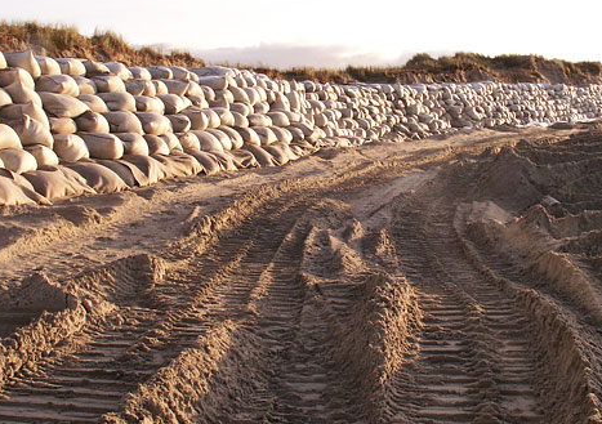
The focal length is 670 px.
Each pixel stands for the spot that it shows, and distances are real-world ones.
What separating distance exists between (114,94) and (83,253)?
375cm

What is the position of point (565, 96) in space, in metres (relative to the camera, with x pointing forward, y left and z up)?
(23.90, -9.82, 4.31)

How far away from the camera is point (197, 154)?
9130 millimetres

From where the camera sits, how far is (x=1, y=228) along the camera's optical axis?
17.9 ft

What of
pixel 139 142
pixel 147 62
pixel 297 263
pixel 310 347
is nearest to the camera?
pixel 310 347

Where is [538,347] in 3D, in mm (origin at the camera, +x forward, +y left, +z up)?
(3247, -1176, -673)

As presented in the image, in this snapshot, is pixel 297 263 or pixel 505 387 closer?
pixel 505 387

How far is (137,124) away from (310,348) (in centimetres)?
560

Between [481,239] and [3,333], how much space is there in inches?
150

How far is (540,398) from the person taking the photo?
277 centimetres

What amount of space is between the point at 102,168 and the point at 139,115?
4.89 ft

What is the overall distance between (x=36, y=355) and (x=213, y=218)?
3.19 m

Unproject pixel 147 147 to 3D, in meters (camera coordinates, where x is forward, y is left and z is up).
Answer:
(8.33, 1.87, 0.79)

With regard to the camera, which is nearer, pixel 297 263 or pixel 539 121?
pixel 297 263

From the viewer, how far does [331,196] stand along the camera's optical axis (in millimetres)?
8060

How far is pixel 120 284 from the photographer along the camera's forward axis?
4.39 meters

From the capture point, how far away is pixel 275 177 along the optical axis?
9.33m

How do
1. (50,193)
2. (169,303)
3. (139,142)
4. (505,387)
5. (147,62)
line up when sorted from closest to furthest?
(505,387), (169,303), (50,193), (139,142), (147,62)

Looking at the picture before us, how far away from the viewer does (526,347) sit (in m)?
3.29

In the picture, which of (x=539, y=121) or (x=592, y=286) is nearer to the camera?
(x=592, y=286)

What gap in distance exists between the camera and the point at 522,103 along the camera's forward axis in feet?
69.6

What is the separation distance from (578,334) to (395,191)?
5443mm

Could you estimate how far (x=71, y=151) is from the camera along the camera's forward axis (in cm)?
726
